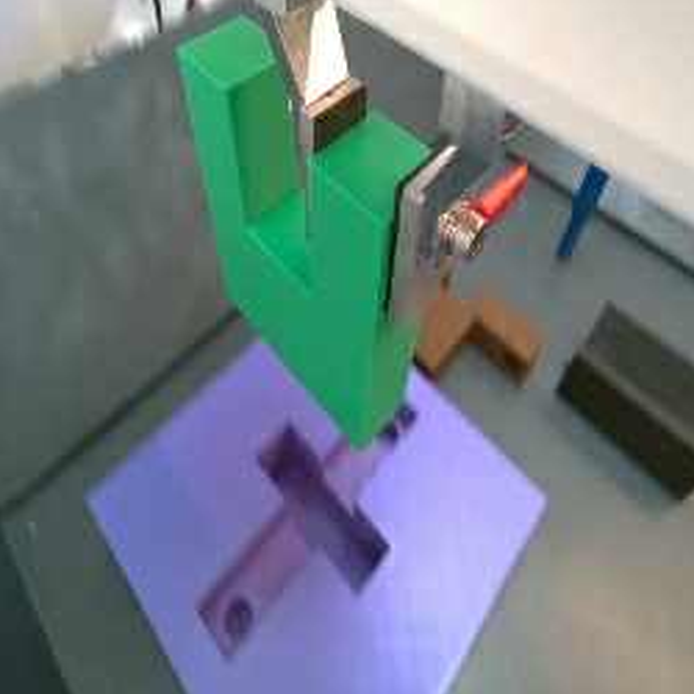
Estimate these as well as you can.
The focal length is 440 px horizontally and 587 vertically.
farther one between point (181, 614) and point (90, 570): point (90, 570)
range to point (198, 548) (metres): 0.283
board pixel: (439, 559)
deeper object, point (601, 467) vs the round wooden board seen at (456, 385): no round wooden board in view
